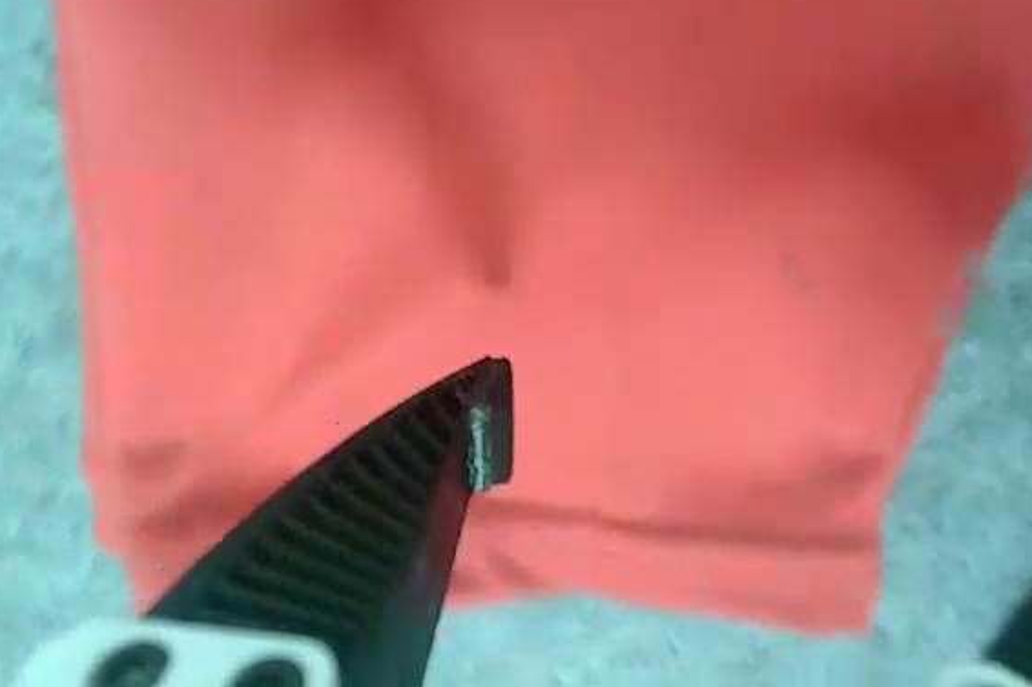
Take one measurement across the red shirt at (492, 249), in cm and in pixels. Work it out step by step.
Real size ≈ 17.1 cm
Endpoints: (81, 249), (983, 249)
Size in the image = 983 - 81 = 902 px
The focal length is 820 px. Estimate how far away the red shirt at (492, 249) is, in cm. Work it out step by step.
Distance = focal length * real size / size in the image = 820 * 17.1 / 902 = 15.5 cm
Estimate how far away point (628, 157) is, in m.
0.15
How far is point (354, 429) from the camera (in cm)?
17.5
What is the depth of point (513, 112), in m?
0.14
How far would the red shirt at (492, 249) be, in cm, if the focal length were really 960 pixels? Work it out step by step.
Distance = focal length * real size / size in the image = 960 * 17.1 / 902 = 18.2 cm
